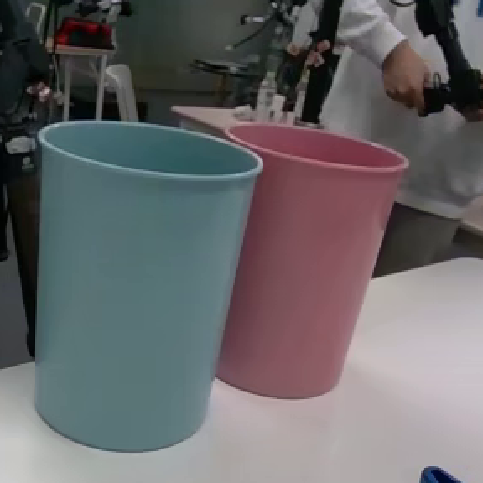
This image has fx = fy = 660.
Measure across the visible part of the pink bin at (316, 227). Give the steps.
Actual size ≈ 24.2 cm
Edges: (298, 398), (319, 131)
Apparent size = √((319 - 298)² + (398 - 131)²) = 268 px
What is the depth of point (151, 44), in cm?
513.4
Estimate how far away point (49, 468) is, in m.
0.446
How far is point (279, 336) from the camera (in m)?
0.548
